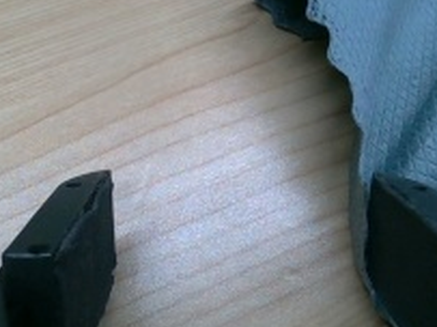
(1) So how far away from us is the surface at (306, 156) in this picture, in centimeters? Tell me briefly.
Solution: Measured from the camera, the surface at (306, 156) is 12.5 cm away.
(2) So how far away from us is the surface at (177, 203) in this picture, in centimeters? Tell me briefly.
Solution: Measured from the camera, the surface at (177, 203) is 11.5 cm away.
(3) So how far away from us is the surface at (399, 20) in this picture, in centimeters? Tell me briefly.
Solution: Measured from the camera, the surface at (399, 20) is 12.2 cm away.
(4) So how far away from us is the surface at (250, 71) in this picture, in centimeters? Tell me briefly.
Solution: Measured from the camera, the surface at (250, 71) is 14.0 cm away.
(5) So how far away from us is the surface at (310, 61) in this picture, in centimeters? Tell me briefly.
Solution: Measured from the camera, the surface at (310, 61) is 14.4 cm away.
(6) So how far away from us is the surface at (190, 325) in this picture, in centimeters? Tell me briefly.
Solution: Measured from the camera, the surface at (190, 325) is 9.9 cm away.
